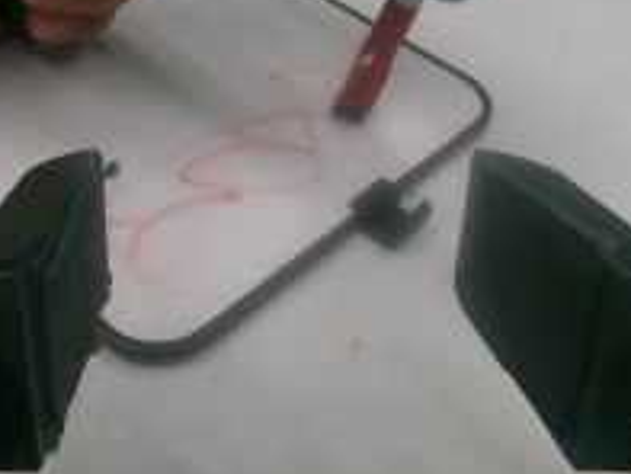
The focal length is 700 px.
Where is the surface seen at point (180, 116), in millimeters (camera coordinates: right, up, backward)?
(-44, 39, -222)

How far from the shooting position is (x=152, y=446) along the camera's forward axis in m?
0.159

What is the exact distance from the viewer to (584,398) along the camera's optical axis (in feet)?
0.265

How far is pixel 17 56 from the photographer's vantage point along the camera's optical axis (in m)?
0.230

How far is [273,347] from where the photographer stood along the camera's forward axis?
178 millimetres

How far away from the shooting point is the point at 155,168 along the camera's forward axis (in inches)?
8.13

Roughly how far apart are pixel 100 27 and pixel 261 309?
11.1cm

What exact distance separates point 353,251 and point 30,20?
0.403 ft

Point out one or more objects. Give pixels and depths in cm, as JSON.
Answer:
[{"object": "marker", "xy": [376, 65], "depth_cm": 21.8}, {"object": "clip", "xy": [392, 212], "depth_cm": 20.7}, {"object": "whiteboard", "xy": [33, 100], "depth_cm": 21.8}]

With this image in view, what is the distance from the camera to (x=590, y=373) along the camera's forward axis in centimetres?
7.9

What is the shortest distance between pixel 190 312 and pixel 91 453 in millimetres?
41

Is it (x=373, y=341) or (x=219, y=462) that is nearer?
(x=219, y=462)

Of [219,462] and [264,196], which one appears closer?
[219,462]

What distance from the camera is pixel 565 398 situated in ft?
0.275

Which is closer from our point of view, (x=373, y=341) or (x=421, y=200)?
(x=373, y=341)

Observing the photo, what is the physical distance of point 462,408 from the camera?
177 mm

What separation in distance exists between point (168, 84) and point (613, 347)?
0.608ft

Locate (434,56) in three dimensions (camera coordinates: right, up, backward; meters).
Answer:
(0.044, 0.068, -0.263)
